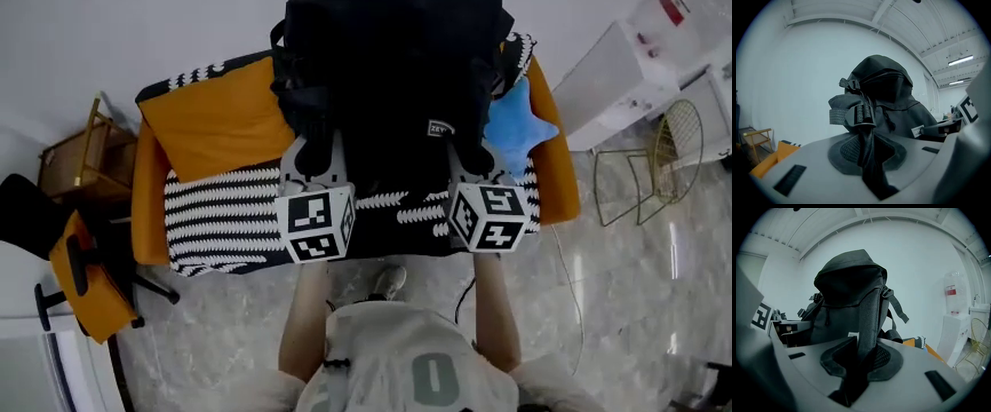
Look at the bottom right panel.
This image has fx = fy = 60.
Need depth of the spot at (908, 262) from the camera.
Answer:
around 0.492 m
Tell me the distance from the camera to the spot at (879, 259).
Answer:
around 0.578 m
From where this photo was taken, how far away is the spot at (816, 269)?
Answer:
around 0.834 m
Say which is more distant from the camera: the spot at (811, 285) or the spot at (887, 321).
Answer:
the spot at (811, 285)
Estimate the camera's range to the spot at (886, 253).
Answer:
around 0.547 m
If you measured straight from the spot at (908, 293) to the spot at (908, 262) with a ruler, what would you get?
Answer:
around 0.379 m
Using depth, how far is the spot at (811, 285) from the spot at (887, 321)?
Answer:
around 1.373 m
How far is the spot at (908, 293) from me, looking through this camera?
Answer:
around 0.526 m
